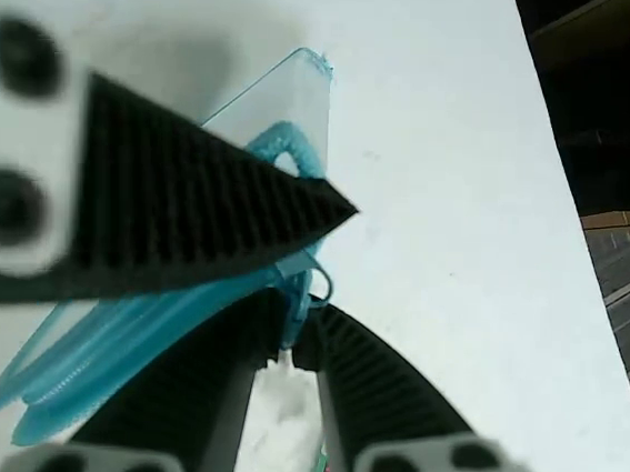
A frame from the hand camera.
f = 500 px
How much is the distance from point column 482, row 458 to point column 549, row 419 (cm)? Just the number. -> 37.2
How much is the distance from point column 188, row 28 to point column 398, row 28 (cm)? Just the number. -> 15.0
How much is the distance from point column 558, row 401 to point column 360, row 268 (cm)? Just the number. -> 20.4
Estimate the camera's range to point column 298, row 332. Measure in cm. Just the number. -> 12.5
